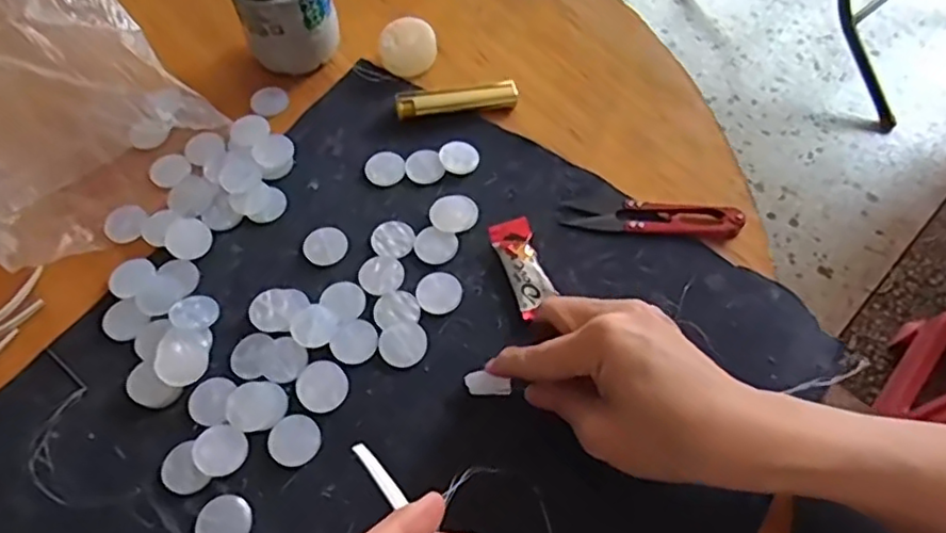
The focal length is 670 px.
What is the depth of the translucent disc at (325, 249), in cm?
39.6
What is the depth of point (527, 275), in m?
0.38
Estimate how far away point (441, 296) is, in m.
0.37
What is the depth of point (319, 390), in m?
0.34
